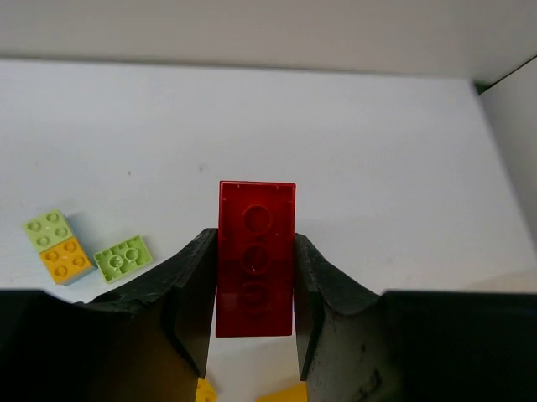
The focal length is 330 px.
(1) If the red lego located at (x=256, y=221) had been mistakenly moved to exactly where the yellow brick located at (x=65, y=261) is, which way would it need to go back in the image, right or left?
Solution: right
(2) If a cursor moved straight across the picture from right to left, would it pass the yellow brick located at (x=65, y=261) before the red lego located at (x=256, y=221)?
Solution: no
